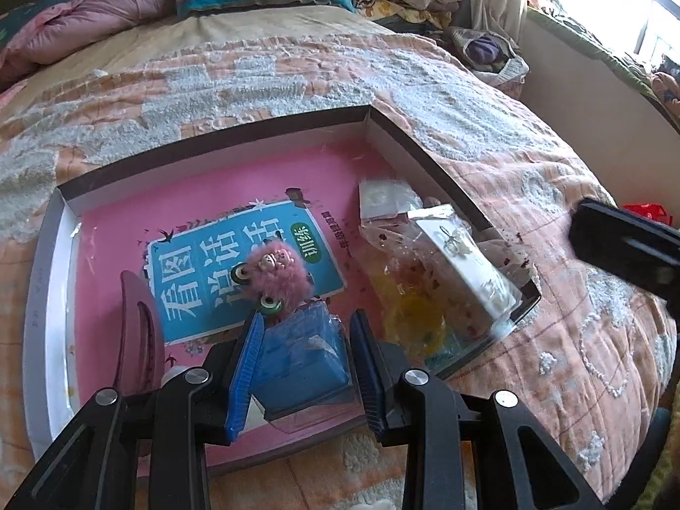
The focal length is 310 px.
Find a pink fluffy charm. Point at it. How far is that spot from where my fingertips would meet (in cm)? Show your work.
Where the fingertips would meet: pixel (303, 325), depth ≈ 13.1 cm
Pink fluffy charm: pixel (276, 277), depth ≈ 16.0 cm
Forward = object depth - fingertip depth = 16.0 - 13.1 = 2.9 cm
Right of the fingertips ≈ -1.5 cm
Down from the fingertips ≈ -1.8 cm
Straight-line distance = √(forward² + right² + down²) = √(2.9² + (-1.5)² + (-1.8)²) = 3.7 cm
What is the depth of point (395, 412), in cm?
6.9
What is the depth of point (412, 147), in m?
0.23
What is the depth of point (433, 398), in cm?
6.6
